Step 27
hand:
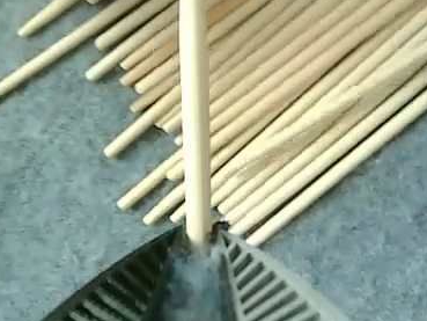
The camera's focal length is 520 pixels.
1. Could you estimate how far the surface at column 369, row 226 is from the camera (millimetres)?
223 mm
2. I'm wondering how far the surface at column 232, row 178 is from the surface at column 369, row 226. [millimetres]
63 mm
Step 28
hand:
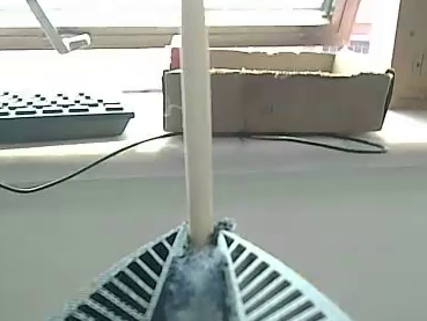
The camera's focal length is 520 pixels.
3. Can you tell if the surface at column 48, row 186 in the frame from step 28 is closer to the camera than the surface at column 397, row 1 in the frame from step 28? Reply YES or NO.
YES
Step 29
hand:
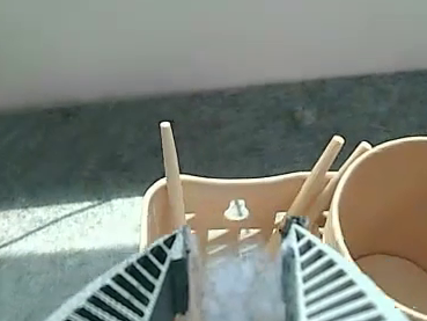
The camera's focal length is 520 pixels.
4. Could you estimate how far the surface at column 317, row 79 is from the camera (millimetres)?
474 mm
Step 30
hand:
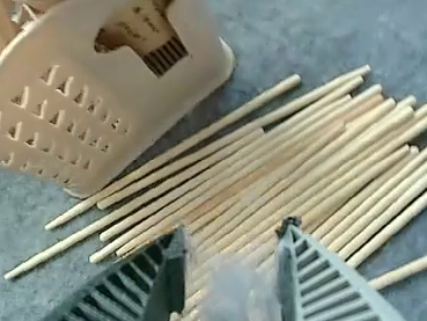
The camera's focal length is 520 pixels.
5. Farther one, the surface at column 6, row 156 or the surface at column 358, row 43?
the surface at column 358, row 43
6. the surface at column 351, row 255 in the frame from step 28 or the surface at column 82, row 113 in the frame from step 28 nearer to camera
the surface at column 82, row 113 in the frame from step 28
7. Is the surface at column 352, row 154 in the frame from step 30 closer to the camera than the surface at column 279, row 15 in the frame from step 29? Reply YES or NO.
YES
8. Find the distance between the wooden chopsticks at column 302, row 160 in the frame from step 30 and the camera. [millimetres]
318 mm
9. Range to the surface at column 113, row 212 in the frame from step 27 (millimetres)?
251 mm
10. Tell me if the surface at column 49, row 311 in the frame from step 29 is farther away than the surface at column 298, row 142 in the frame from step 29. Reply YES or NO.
NO
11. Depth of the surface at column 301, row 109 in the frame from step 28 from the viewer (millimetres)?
449 mm
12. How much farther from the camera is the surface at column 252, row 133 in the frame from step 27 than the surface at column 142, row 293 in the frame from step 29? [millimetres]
119 mm
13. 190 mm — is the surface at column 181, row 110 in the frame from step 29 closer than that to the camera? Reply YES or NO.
NO
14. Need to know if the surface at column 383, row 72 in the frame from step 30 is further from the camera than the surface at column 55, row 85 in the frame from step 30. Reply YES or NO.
YES
